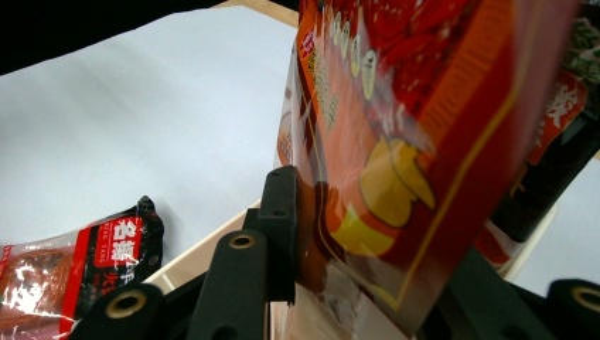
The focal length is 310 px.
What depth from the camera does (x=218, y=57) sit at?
17.93 inches

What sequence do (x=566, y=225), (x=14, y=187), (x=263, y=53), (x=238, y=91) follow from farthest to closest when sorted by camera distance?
(x=263, y=53), (x=238, y=91), (x=14, y=187), (x=566, y=225)

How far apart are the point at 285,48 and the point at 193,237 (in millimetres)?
322

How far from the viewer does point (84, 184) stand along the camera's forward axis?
30.5cm

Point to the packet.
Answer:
(423, 106)

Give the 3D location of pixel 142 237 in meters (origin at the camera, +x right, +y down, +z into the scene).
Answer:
(-0.131, 0.056, 0.255)

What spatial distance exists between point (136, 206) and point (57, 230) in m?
0.073

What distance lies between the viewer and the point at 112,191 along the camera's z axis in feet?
0.982

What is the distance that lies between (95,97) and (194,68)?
0.133 m

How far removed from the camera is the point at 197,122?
361 millimetres

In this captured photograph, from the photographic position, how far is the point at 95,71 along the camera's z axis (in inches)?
17.37

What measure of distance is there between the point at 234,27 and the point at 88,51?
0.230 metres

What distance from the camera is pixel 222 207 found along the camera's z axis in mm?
284

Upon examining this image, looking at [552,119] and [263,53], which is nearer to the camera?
[552,119]

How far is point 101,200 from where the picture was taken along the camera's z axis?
0.961ft

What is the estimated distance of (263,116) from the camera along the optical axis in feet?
1.196

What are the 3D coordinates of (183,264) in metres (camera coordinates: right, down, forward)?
(-0.074, 0.060, 0.196)

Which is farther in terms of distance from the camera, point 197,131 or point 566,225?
point 197,131
